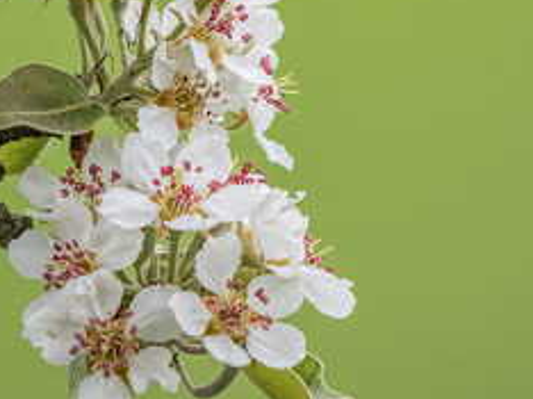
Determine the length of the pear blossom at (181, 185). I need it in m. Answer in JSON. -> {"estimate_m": 0.029}
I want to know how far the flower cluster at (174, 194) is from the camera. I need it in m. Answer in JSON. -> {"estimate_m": 0.405}
